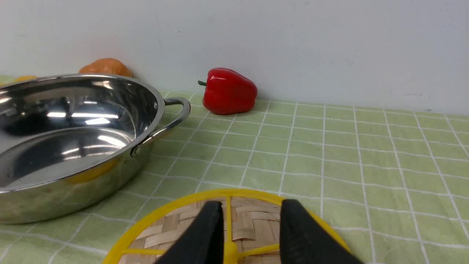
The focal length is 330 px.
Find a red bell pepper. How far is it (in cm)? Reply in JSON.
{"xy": [230, 94], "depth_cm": 51.1}
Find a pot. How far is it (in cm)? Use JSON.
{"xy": [80, 119], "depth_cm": 48.7}
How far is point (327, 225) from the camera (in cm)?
32.5
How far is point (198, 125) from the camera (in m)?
0.517
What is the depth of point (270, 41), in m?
0.523
